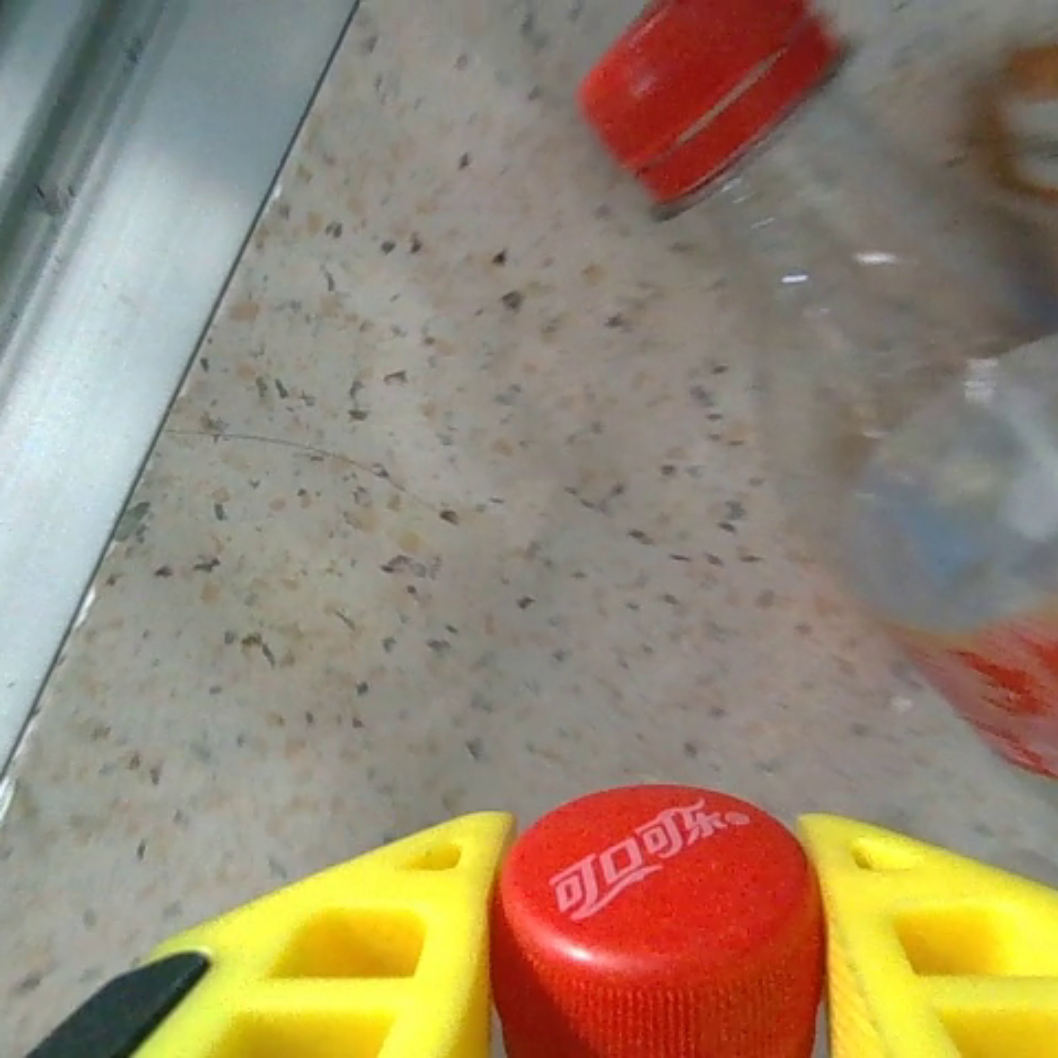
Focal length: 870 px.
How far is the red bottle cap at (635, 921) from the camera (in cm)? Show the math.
Physical span: about 2.7 cm
Edge pixels: (492, 921), (823, 921)
Span in the image = 823 - 492 = 331 px
Depth = focal length * physical span / span in the image = 870 * 2.7 / 331 = 7.1 cm
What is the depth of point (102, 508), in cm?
12.6
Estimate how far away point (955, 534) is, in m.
0.11
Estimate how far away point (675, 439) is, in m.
0.15
